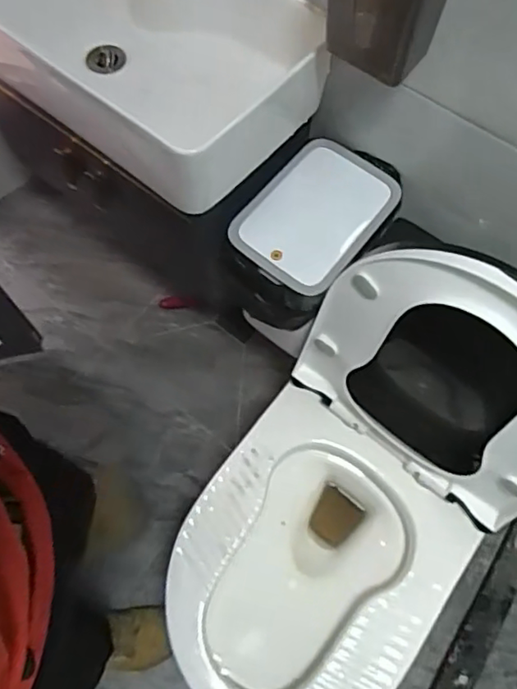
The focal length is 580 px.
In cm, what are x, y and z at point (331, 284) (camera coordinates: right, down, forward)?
(10.4, -8.8, 81.1)

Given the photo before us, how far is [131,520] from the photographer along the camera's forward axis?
1287 mm

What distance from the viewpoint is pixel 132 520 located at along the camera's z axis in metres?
1.287

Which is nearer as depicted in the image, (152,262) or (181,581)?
(181,581)

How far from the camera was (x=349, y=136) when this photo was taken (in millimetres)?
864

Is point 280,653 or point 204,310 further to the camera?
point 204,310

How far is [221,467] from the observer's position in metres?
1.036

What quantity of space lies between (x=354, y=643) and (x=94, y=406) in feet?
2.402

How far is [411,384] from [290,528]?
0.346m

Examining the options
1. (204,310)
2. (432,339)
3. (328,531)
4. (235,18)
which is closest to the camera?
(235,18)

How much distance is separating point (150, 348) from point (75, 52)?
772 mm

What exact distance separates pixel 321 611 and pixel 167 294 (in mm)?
805

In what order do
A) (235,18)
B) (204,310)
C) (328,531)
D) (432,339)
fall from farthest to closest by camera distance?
(204,310) > (328,531) > (432,339) > (235,18)

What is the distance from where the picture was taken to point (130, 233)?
1.539 metres

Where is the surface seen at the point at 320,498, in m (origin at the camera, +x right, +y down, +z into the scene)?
(0.117, 0.277, 1.134)

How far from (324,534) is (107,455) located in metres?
0.503

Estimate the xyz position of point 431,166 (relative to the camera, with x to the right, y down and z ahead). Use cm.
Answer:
(25.7, -26.6, 81.6)

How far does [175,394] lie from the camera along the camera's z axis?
1.400 metres

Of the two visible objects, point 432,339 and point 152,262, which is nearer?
point 432,339

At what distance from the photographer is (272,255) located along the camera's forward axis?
32.85 inches

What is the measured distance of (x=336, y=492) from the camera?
3.714 feet

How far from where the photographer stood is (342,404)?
101.6 centimetres

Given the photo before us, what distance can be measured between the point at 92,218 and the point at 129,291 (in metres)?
0.235
